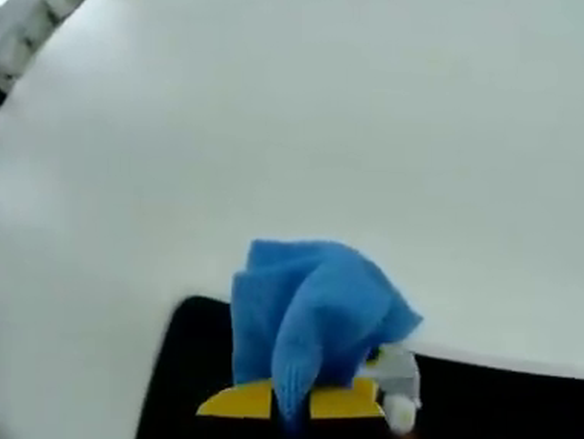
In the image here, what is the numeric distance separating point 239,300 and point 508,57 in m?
0.23

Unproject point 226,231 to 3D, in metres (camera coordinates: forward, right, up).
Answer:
(0.166, -0.034, -0.006)

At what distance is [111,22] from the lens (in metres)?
0.35

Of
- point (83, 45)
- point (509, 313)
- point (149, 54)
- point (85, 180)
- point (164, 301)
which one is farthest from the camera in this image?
point (83, 45)

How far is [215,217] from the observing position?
0.17 m

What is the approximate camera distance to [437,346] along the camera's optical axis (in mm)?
121

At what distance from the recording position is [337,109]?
0.593 ft

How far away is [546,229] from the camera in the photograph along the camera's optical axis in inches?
5.01

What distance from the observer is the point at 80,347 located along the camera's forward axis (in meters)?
0.16

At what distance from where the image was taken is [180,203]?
0.18 m

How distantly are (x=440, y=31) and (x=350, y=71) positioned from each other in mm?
85

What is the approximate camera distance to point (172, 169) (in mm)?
192

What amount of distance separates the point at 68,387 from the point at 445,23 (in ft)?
1.22

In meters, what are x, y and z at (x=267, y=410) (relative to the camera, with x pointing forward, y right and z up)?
(0.079, -0.006, -0.054)

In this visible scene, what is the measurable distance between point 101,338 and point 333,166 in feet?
0.54

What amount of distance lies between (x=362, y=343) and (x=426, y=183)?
9.0 centimetres

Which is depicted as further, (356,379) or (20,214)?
(20,214)

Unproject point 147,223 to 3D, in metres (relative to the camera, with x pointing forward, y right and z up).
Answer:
(0.181, -0.086, -0.002)

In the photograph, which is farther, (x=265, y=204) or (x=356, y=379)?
(x=265, y=204)

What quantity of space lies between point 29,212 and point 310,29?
0.943 ft

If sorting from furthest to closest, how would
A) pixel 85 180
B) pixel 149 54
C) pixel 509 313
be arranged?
pixel 149 54 → pixel 85 180 → pixel 509 313

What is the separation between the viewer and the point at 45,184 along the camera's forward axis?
0.756 ft

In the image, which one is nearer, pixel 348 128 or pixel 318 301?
pixel 318 301
